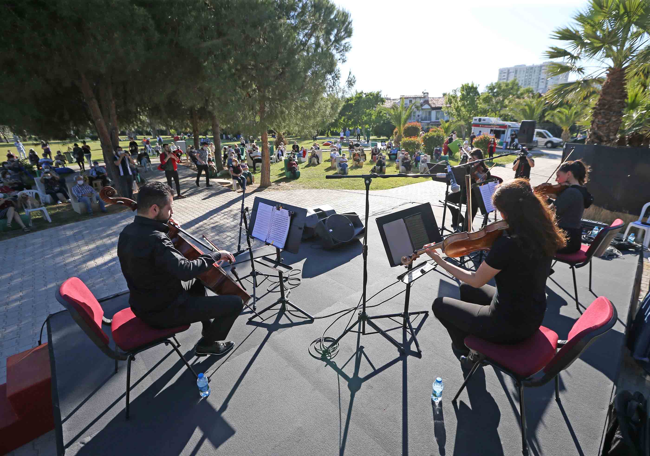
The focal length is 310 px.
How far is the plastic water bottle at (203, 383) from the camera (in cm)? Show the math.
Edges: (200, 373), (206, 397)
Physical span parallel to the image plane: about 21.6 cm
Span in pixels = sqrt((206 - 200)^2 + (397 - 373)^2) = 25 px
Distance from the camera = focal length * physical span / span in pixels = 310 * 21.6 / 25 = 267.8 cm
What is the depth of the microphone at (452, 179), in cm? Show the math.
Edges: (449, 164), (455, 192)
Physical span parallel to the image plane: about 30.0 cm
Span in pixels = sqrt((455 - 449)^2 + (192 - 164)^2) = 29 px
Distance from the camera = focal length * physical span / span in pixels = 310 * 30.0 / 29 = 320.7 cm
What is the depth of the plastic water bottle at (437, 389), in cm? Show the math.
Edges: (439, 377), (436, 402)
Physical span parallel to the image plane: about 21.4 cm
Span in pixels = sqrt((439 - 436)^2 + (402 - 377)^2) = 25 px
Distance from the camera = focal length * physical span / span in pixels = 310 * 21.4 / 25 = 265.4 cm
